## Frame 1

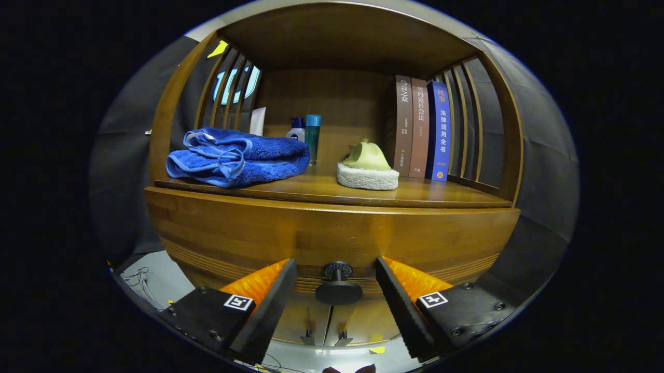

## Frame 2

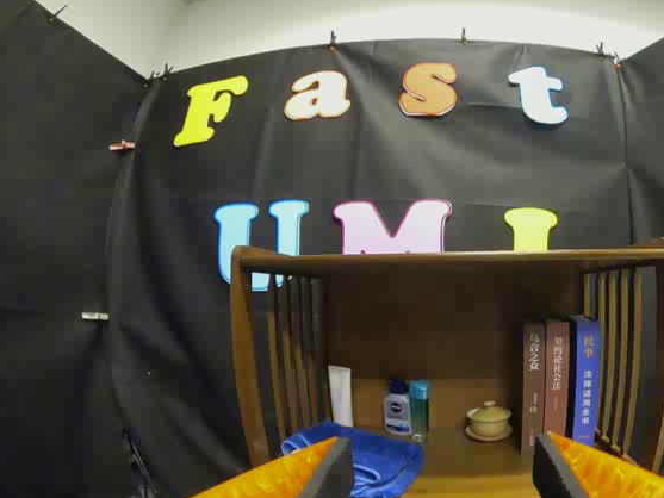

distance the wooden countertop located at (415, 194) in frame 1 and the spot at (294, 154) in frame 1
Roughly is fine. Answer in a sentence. The estimated distance from the spot at (294, 154) in frame 1 to the wooden countertop located at (415, 194) in frame 1 is 7 inches.
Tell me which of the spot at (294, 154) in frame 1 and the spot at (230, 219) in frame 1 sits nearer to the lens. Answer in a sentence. Comparing the spot at (294, 154) in frame 1 with the spot at (230, 219) in frame 1, the nearer to the camera is the spot at (230, 219) in frame 1.
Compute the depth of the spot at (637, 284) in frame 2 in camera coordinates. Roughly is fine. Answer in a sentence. Measured from the camera, the spot at (637, 284) in frame 2 is 17 inches away.
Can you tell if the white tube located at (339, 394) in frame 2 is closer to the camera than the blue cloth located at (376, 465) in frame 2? no
